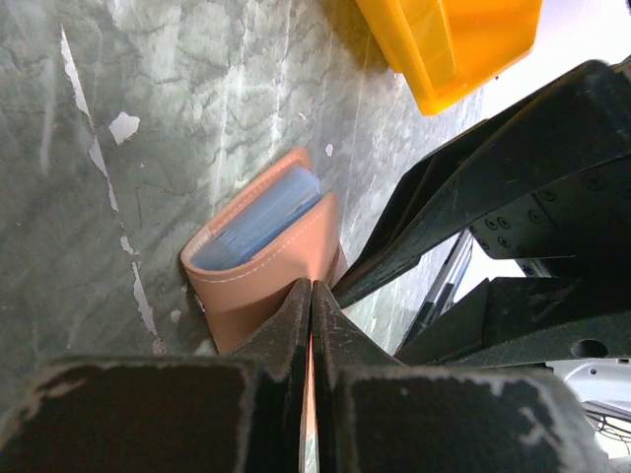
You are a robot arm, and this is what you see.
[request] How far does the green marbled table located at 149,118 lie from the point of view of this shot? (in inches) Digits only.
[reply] 4.1
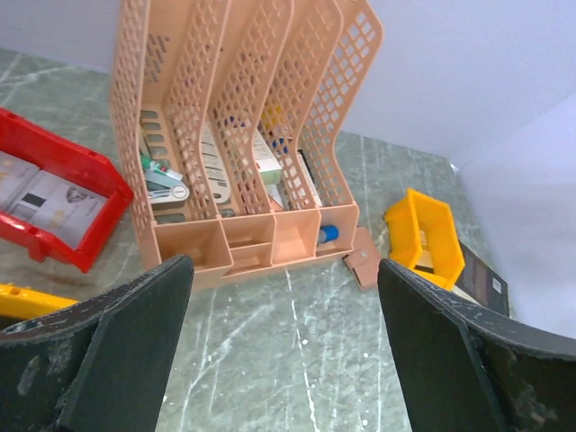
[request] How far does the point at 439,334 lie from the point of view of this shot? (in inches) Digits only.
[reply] 3.6
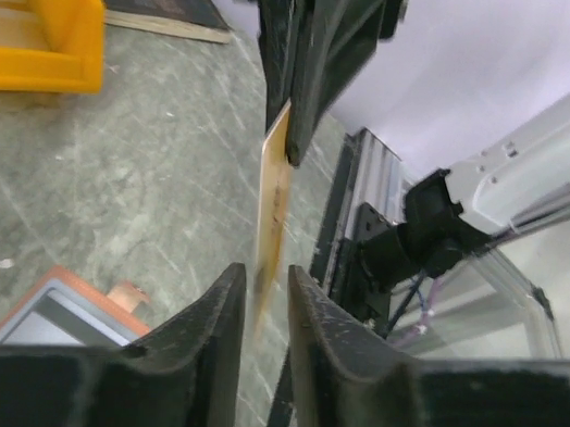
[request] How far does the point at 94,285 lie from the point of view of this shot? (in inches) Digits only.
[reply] 11.6
